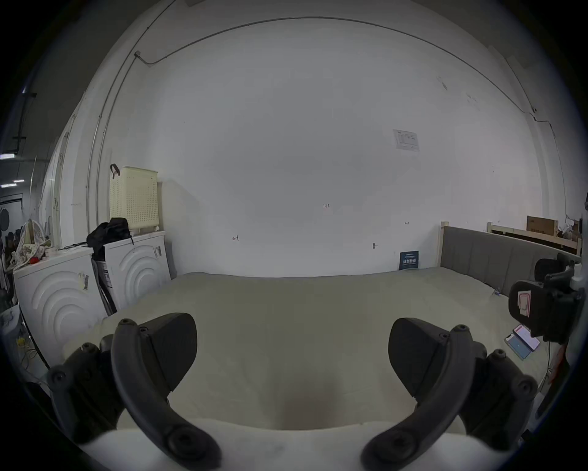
So how far away from us is the spot at x=214, y=222 in this picture? Report lengths in inches. Return JSON. -> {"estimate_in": 46.6}
Checking: how far is the spot at x=422, y=181 from the spot at x=395, y=224? Report lengths in inches. Return JSON. -> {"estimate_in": 16.3}
Say the depth of the spot at x=195, y=116. Report lengths in inches. Return JSON. -> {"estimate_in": 42.0}
Say the depth of the spot at x=356, y=156. Report lengths in inches. Return JSON. -> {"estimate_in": 41.7}
How much is the distance from the spot at x=417, y=194 to the spot at x=356, y=156? Report lengths in inches. Return JSON. -> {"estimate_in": 21.2}
I'd like to know the distance between the spot at x=195, y=116 and the spot at x=201, y=101. Report lengths in inches. Return JSON. -> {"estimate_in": 6.3}
What depth would a depth sensor at the camera report for the spot at x=395, y=224? Report lengths in inches. Return JSON. -> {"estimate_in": 43.4}
Give me the depth of the spot at x=417, y=194. Report lengths in inches. Return JSON. -> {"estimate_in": 41.6}
